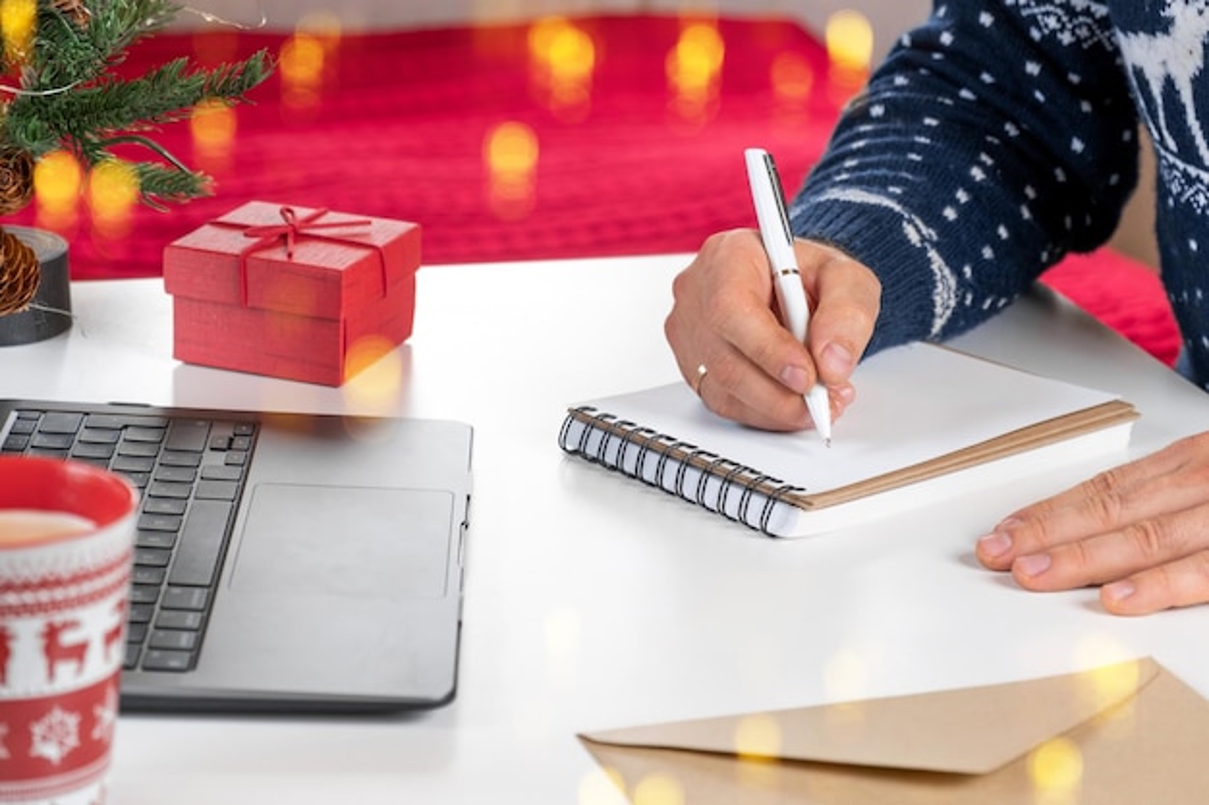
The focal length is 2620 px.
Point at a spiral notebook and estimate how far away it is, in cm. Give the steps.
Position in the image: (871, 443)
Opposite edges: (564, 448), (1132, 419)
Size in pixels = sqrt((1132 - 564)^2 + (448 - 419)^2) = 569 px
Physical size: about 23.3 cm
Depth = focal length * physical size / size in pixels = 2620 * 23.3 / 569 = 107.3 cm
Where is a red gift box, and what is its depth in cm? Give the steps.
Position in the image: (290, 290)
Opposite edges: (172, 302), (414, 278)
Size in pixels = sqrt((414 - 172)^2 + (302 - 278)^2) = 243 px
Physical size: about 10.7 cm
Depth = focal length * physical size / size in pixels = 2620 * 10.7 / 243 = 115.4 cm
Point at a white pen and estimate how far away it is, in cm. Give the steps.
Position in the image: (783, 265)
Opposite edges: (756, 149), (829, 446)
Size in pixels = sqrt((829 - 756)^2 + (446 - 149)^2) = 306 px
Physical size: about 12.9 cm
Depth = focal length * physical size / size in pixels = 2620 * 12.9 / 306 = 110.5 cm
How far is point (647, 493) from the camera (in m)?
1.053
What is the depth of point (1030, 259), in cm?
129.2
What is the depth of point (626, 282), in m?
1.325
